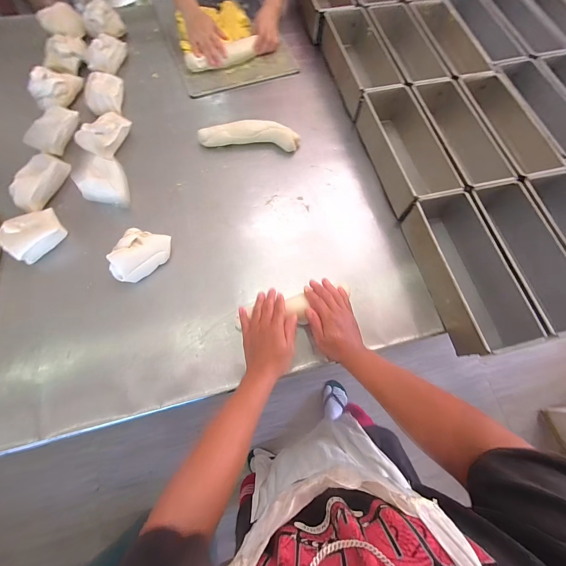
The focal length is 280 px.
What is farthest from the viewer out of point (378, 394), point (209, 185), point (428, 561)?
point (209, 185)

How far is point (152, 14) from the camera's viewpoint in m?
0.887

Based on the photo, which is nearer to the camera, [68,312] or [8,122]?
[68,312]

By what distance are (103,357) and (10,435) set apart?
7.69 inches

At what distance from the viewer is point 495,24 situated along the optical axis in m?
0.832

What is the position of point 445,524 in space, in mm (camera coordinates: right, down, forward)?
(118, 175, 200)

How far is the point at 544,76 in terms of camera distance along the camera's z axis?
0.728 metres

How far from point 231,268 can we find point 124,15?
3.086ft

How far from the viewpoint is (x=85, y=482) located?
121.7 cm

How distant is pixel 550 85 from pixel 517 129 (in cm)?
16.4

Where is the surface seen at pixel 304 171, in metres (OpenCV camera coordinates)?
(0.055, -0.284, 0.699)

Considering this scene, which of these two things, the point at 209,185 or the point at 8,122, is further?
the point at 8,122

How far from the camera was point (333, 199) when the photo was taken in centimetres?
66.7

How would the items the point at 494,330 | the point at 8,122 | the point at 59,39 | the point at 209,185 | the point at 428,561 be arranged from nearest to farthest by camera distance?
the point at 428,561 < the point at 494,330 < the point at 209,185 < the point at 59,39 < the point at 8,122

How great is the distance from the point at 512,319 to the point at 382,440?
34.7cm

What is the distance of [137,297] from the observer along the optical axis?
1.875 feet

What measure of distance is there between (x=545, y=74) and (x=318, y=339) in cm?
93.7

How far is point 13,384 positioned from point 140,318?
0.772ft

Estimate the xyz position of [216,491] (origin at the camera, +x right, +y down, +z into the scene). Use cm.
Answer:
(-8.2, 25.6, 33.7)

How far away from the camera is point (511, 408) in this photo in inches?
55.99

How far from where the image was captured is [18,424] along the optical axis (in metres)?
0.491

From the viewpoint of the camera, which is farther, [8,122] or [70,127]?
[8,122]

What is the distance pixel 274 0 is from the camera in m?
0.844
